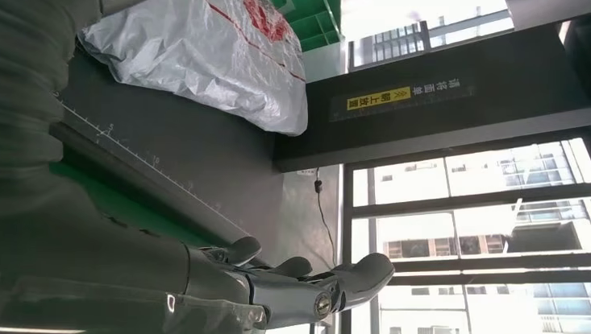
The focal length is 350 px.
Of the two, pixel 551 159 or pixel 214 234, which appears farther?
pixel 551 159

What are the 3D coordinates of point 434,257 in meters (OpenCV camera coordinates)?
(1.163, 0.754, 2.847)

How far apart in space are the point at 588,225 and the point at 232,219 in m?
3.174

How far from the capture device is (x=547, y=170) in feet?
9.320

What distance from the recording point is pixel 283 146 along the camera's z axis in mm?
512

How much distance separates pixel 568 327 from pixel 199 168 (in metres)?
3.063

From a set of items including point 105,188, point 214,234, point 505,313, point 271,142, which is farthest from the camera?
point 505,313

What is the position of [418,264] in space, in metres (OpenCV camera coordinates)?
(1.036, 0.820, 2.867)

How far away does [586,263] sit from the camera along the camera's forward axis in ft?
8.048

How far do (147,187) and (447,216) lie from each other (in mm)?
3064

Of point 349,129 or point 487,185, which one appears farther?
point 487,185

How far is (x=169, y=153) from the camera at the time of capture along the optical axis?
32.1 centimetres

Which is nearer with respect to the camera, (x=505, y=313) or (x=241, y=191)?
(x=241, y=191)

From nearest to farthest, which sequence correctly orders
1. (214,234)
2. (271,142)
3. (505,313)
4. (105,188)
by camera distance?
(105,188) < (214,234) < (271,142) < (505,313)

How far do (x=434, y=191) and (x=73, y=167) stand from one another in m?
3.189

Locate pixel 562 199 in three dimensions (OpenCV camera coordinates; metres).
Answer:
(2.122, 0.257, 2.700)

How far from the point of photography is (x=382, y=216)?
3152 millimetres

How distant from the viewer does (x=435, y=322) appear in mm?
2632

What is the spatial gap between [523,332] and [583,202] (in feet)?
3.666

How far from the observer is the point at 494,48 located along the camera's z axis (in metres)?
0.447

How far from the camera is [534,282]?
2542 millimetres

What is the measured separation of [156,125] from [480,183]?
321.5 centimetres

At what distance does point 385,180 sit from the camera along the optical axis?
331.4 cm
